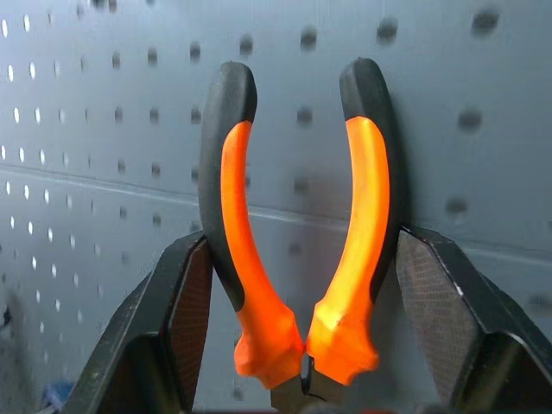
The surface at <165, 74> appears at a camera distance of 14.6 centimetres.
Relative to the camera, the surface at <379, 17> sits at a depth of 10.6 centimetres.
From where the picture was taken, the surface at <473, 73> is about 9.6 centimetres away.
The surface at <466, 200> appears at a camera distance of 10.0 centimetres.
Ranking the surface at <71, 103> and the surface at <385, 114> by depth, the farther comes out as the surface at <71, 103>.
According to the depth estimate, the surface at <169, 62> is 14.4 centimetres from the camera.
